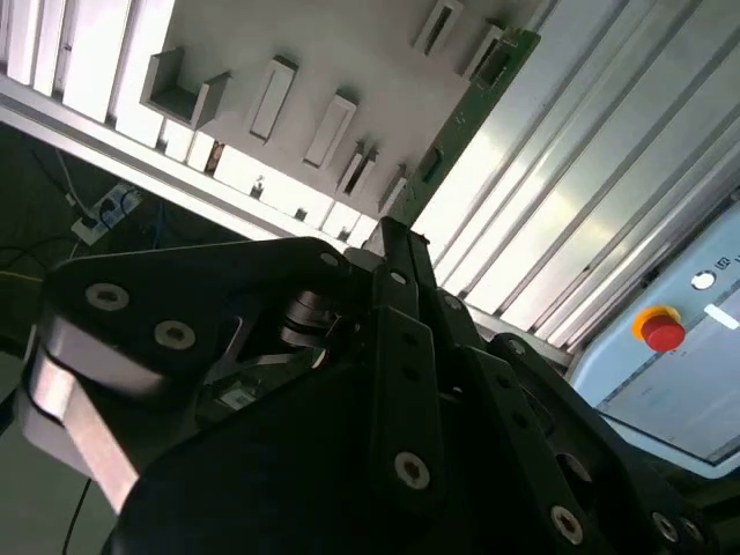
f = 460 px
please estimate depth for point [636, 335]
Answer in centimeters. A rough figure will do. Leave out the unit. 38
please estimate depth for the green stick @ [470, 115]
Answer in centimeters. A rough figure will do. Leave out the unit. 16
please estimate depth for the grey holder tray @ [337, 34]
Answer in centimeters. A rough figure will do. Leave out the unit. 30
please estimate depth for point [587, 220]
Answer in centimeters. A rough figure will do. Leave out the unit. 37
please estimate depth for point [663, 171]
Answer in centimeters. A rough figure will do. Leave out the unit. 35
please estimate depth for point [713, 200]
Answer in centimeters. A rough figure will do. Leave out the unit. 36
